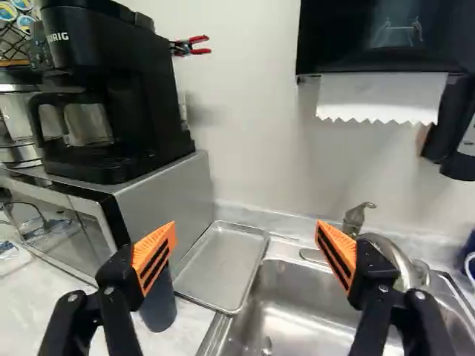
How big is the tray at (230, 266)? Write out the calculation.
True size ~ 22.3 cm
Endpoints: (189, 251), (254, 276)
Apparent size = sqrt((254 - 189)**2 + (276 - 251)**2) = 70 px
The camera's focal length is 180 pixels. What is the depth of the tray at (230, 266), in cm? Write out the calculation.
Distance = focal length * true size / apparent size = 180 * 22.3 / 70 = 57.3 cm
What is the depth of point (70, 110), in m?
0.395
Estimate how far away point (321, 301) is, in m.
0.545
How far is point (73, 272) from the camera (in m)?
0.477
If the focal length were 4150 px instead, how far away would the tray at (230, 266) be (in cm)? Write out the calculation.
Distance = focal length * true size / apparent size = 4150 * 22.3 / 70 = 1322.1 cm
